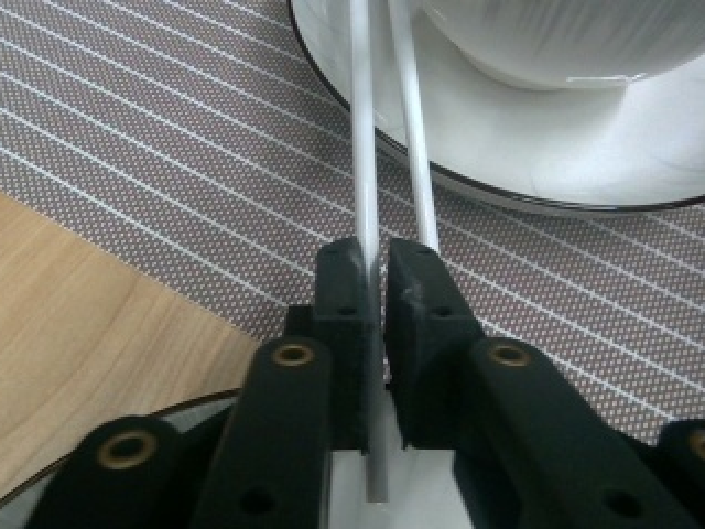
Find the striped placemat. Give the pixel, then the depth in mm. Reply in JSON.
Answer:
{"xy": [137, 153], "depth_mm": 161}

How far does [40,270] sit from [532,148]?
0.162 metres

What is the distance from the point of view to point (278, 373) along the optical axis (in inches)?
2.66

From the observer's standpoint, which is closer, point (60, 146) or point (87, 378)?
point (87, 378)

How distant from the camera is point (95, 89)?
0.171 meters

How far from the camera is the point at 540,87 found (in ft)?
0.536

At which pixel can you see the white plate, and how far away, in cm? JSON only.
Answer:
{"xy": [567, 166], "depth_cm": 16.1}

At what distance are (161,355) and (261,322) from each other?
0.097ft

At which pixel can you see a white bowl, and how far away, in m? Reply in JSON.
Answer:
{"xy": [578, 45], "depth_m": 0.125}

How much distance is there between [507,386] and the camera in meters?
0.066

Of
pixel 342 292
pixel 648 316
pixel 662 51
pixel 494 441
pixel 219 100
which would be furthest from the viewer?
pixel 219 100

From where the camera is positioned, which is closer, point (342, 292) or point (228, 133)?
point (342, 292)

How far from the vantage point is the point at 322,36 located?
0.508 ft

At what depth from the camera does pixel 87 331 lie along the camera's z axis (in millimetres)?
135

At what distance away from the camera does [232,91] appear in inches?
6.91

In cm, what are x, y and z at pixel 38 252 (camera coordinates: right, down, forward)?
(-9.8, -0.4, 14.3)

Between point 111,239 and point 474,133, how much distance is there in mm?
125

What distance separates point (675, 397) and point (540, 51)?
10.5cm

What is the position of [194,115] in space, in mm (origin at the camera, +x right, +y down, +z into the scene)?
(-57, -54, 170)

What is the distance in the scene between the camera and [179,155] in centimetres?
16.2
